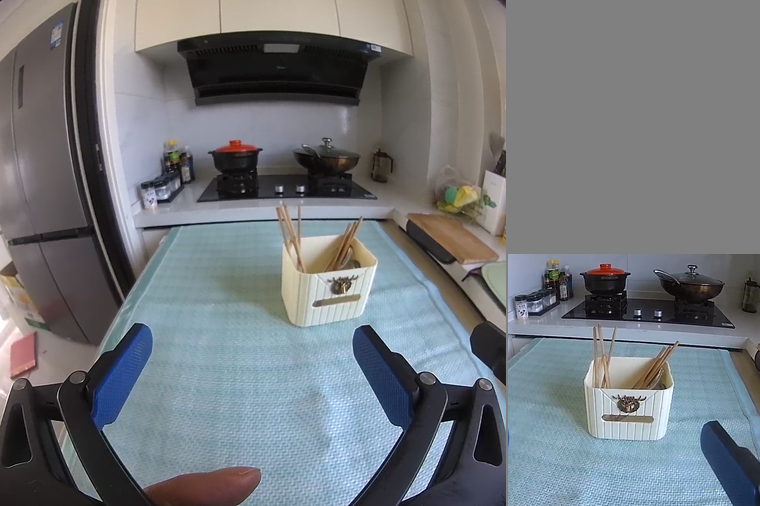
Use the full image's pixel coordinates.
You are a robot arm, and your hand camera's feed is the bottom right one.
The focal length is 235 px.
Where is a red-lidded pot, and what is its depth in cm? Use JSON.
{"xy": [605, 277], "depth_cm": 105.5}
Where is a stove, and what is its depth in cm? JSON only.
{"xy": [647, 313], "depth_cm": 104.4}
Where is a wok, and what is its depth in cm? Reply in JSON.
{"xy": [691, 285], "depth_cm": 91.8}
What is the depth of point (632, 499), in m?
0.324
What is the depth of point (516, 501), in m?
0.313
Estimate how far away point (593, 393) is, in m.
0.412
